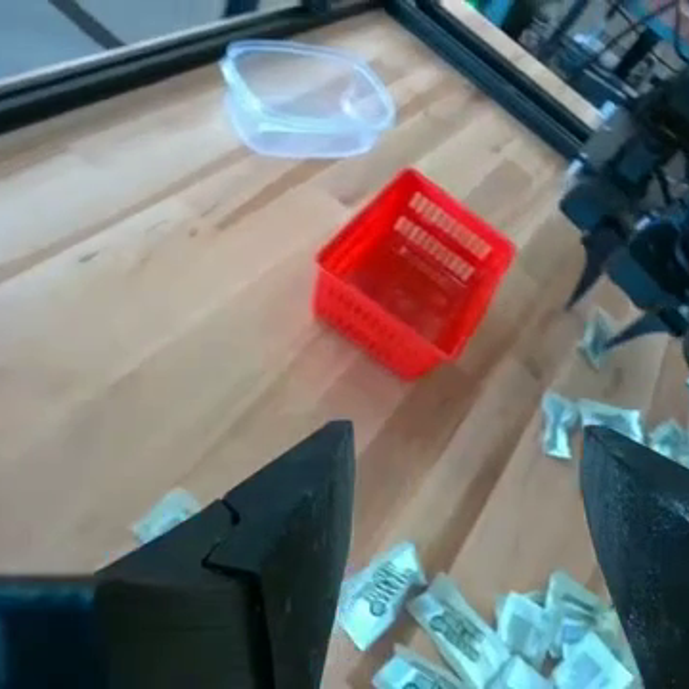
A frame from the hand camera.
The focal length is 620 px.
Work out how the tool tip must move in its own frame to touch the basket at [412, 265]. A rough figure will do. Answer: 0.02 m left; 0.05 m down; 0.41 m forward
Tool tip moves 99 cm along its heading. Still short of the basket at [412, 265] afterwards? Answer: no
